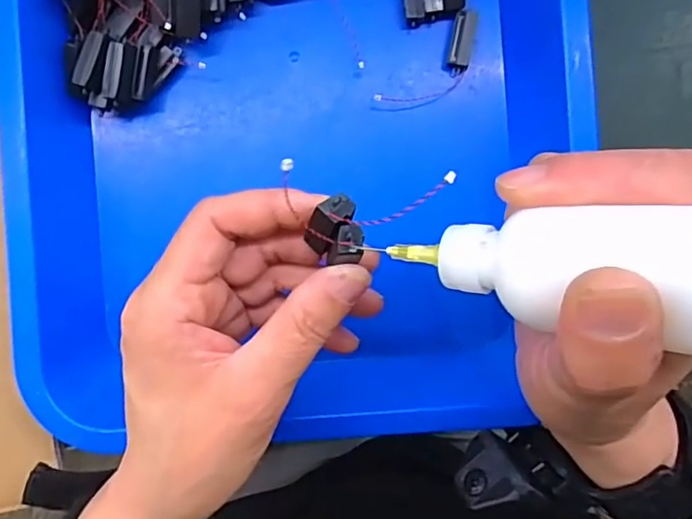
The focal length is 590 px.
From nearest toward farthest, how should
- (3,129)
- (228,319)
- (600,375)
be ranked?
1. (600,375)
2. (228,319)
3. (3,129)

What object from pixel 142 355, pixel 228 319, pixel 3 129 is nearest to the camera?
pixel 142 355

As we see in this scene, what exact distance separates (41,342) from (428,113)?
0.719 ft

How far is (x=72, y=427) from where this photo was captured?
270mm

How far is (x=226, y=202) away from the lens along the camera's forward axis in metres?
0.210

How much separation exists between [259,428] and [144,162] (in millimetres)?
165

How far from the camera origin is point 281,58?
306 mm

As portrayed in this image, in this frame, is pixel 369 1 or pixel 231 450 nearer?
pixel 231 450

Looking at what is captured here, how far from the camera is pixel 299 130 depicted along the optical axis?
307 millimetres

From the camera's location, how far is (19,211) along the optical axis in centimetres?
26.5

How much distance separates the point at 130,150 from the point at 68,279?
0.075 metres

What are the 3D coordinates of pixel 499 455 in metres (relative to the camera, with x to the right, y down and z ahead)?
(0.066, 0.085, 0.268)

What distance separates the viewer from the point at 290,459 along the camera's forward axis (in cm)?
45.4

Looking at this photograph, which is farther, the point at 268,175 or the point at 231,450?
the point at 268,175

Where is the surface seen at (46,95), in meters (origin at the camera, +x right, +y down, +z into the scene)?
(-0.145, -0.079, 0.276)

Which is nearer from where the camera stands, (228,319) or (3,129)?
(228,319)

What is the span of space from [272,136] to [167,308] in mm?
133

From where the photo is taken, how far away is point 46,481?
0.261 meters

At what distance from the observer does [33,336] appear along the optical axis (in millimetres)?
267

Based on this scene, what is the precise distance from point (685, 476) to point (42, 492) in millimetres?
261

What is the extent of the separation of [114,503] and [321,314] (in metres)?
0.109

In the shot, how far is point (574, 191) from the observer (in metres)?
0.152

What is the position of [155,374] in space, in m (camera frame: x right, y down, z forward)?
(-0.067, 0.040, 0.208)
